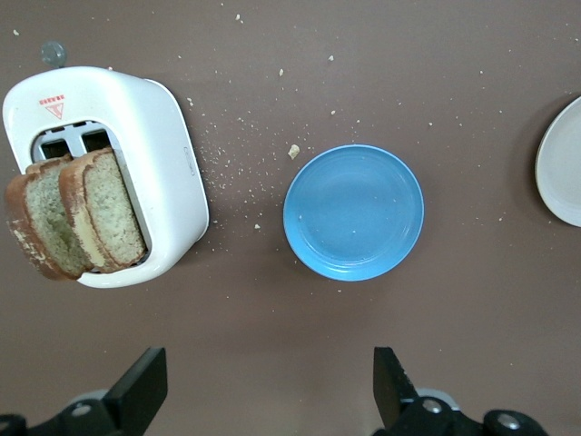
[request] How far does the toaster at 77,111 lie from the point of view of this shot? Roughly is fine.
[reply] 32 cm
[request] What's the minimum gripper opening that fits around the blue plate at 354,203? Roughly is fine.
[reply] 20 cm
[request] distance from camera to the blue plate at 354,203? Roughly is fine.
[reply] 51 cm
